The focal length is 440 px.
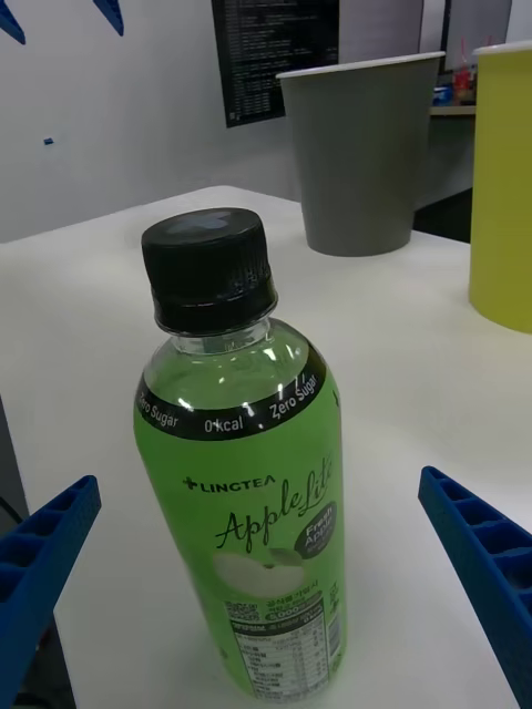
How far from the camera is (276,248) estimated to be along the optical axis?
2.221 feet

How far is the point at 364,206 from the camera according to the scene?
22.28 inches

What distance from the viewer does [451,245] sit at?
0.605 m

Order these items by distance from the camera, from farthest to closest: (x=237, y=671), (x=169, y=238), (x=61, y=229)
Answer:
(x=61, y=229), (x=237, y=671), (x=169, y=238)

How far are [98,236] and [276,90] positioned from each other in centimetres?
117.7

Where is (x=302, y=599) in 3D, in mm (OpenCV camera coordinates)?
(13, 81, 145)

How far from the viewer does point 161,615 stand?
22.8 centimetres

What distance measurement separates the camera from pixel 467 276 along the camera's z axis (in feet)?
1.706

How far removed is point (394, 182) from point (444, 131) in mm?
2741

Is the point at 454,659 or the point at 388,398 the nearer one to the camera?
the point at 454,659

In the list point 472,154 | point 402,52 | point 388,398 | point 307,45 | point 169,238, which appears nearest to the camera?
point 169,238

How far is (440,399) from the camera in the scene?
34.4cm

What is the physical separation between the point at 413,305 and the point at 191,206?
0.641 meters

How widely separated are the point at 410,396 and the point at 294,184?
7.010 feet

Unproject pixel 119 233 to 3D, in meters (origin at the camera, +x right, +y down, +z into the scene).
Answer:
(-0.282, -0.249, 0.855)

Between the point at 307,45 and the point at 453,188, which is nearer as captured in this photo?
the point at 307,45

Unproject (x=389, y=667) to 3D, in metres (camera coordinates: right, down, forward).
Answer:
(0.058, 0.140, 0.195)

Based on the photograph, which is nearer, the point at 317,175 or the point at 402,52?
the point at 317,175

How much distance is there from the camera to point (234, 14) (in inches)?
56.69

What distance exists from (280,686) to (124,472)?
18.7 cm

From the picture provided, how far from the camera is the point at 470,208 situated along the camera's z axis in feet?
9.534

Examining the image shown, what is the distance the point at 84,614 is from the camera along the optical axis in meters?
0.233

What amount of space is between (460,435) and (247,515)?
242 millimetres
